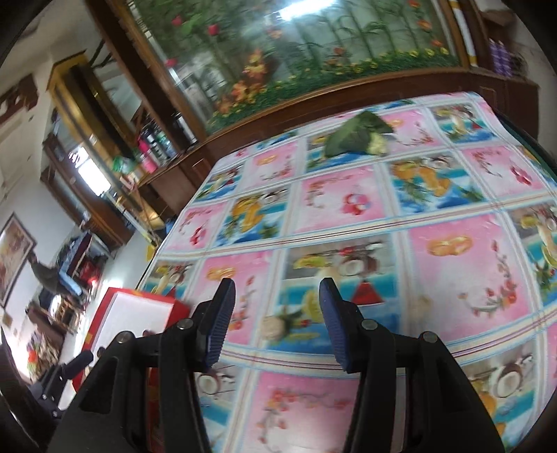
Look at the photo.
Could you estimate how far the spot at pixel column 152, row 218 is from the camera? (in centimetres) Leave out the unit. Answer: 196.0
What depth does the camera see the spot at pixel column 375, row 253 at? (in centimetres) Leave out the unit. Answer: 20.5
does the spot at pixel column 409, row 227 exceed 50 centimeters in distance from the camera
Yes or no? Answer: No
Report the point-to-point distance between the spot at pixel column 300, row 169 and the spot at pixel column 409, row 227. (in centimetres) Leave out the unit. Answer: 24.0
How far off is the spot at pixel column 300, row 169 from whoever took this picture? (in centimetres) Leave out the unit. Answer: 39.2
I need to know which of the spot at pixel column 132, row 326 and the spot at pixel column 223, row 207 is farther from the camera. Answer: spot at pixel column 223, row 207
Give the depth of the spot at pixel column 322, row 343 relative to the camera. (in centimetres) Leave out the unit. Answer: 16.8
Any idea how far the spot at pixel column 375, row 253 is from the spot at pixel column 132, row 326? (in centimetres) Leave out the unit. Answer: 38.2
